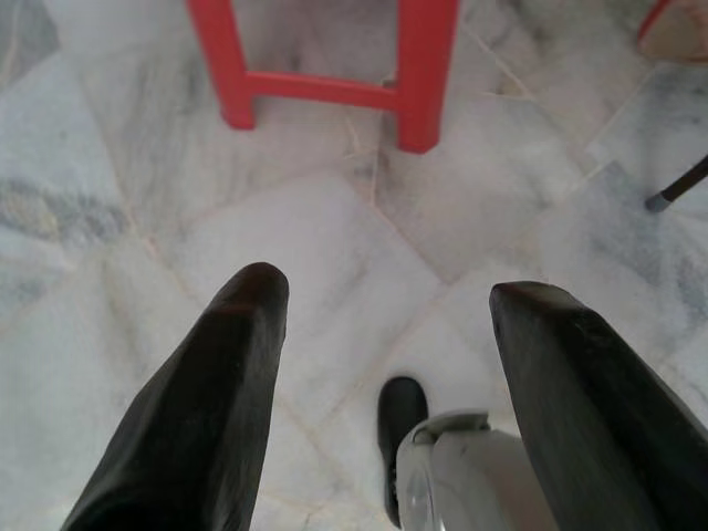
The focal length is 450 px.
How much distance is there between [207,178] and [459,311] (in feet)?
1.40

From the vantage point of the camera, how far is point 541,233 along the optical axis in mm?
667

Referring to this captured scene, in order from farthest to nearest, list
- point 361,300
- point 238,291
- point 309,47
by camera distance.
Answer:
point 309,47, point 361,300, point 238,291

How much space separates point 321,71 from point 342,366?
0.46 metres

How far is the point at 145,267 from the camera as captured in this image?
66.4cm

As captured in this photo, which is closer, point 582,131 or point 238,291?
point 238,291

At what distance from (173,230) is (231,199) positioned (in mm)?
99

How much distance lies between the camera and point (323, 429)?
619mm

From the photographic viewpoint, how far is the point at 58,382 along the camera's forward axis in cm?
64.0

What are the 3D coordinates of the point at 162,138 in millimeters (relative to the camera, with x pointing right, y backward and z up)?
(-305, -700, 199)

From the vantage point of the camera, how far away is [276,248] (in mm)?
665

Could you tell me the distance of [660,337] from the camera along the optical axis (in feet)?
2.10

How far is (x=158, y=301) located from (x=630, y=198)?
721 mm

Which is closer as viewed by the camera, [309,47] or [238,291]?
[238,291]

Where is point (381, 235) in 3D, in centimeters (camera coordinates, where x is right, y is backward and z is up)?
(3.5, -66.7, 4.6)

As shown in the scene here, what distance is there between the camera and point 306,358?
25.02 inches

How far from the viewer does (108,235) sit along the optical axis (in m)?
0.67

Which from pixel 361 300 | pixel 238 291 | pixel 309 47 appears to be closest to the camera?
pixel 238 291

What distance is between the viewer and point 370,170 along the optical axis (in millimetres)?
685

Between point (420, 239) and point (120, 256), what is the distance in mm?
448

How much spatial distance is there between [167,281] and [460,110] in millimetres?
518

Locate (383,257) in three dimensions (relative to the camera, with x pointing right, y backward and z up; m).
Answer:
(0.038, -0.661, 0.013)
